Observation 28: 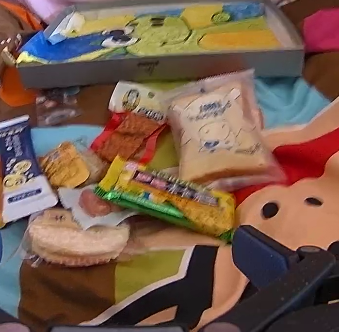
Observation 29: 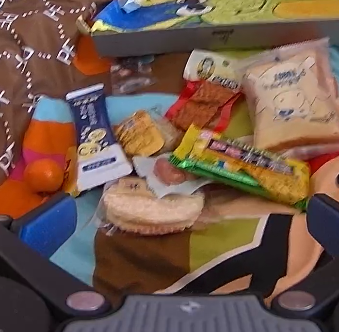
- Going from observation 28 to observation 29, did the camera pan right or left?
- Left.
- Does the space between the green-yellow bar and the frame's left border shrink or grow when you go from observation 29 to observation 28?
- Shrink.
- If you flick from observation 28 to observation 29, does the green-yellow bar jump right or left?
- Right.
